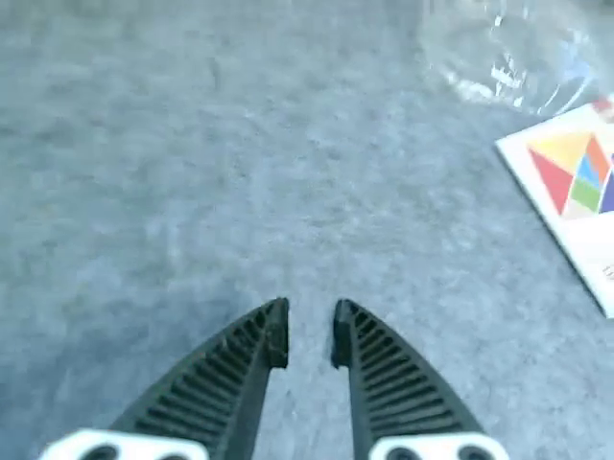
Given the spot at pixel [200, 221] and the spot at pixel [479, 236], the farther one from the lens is the spot at pixel [479, 236].
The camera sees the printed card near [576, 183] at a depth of 8.2in.
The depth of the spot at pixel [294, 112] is 7.5in.
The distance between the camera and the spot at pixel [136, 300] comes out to 5.8in.
